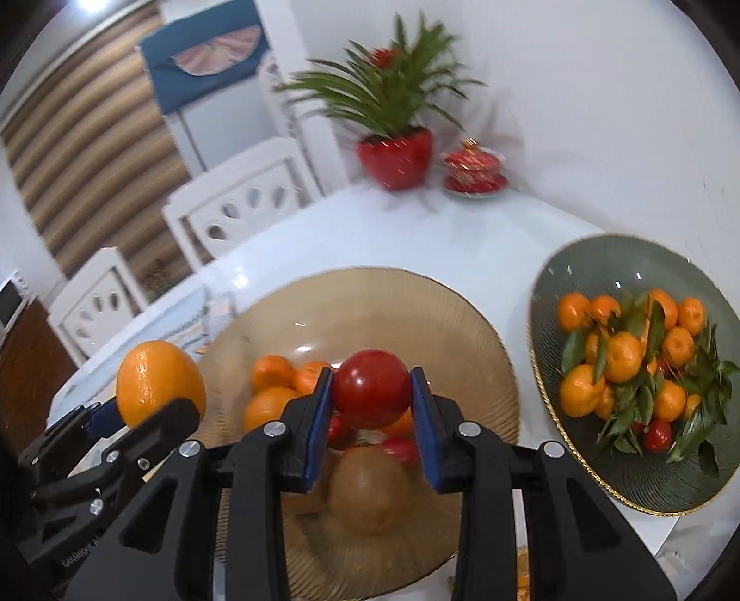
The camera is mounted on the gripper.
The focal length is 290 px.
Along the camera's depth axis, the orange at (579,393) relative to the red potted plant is closer.
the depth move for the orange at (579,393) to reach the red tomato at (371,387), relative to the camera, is closer
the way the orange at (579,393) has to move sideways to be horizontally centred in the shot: left.
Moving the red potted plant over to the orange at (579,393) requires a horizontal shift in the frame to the right.
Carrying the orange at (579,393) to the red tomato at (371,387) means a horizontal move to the left in the frame.
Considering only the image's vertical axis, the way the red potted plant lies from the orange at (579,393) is up.
